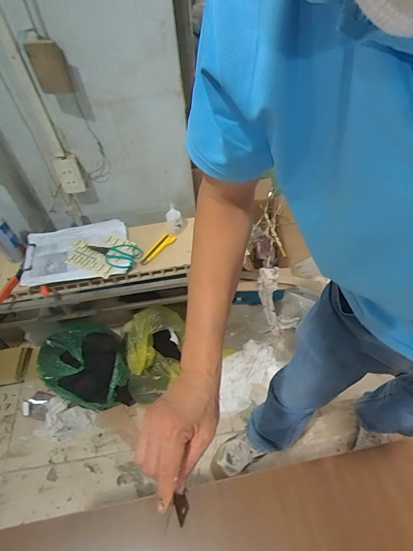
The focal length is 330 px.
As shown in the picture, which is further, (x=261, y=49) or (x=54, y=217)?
(x=54, y=217)

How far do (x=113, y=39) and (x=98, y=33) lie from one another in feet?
0.116

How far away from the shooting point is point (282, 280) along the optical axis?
1248 mm

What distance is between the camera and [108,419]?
1.201m

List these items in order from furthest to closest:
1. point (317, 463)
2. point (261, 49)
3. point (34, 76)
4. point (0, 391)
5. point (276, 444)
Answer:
point (0, 391) > point (276, 444) > point (34, 76) > point (317, 463) > point (261, 49)

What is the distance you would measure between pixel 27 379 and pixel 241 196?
128.0 cm

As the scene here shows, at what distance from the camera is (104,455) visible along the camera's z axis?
113.9 centimetres

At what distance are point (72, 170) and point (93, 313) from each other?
1.903 feet

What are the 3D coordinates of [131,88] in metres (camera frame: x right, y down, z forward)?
(-0.211, -0.527, 0.919)

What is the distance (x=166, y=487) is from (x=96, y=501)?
936 mm

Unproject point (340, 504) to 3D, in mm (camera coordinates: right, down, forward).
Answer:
(143, 245, 348)

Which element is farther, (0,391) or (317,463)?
(0,391)

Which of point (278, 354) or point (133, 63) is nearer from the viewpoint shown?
point (133, 63)

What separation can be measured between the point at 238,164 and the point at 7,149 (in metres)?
1.129

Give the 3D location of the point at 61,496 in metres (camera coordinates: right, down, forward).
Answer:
(-0.478, 0.727, 1.074)

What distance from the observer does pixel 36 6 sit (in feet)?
2.416

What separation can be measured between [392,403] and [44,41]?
127.8 centimetres

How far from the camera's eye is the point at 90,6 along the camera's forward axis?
0.787 metres

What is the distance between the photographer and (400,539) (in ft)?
1.079

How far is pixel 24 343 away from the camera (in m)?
1.357

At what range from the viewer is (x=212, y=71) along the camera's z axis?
25.3 cm

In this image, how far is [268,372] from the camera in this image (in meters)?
1.287

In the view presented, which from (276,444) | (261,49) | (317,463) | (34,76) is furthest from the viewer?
(276,444)
